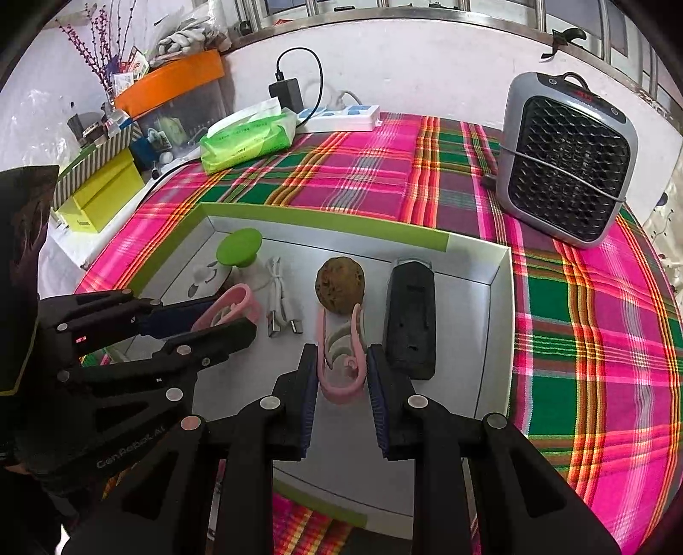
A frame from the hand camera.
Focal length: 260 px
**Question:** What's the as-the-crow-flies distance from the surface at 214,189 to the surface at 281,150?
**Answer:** ~0.111 meters.

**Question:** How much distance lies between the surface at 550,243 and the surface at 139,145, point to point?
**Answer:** ~0.743 meters.

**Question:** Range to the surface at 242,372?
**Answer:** ~0.140 meters.

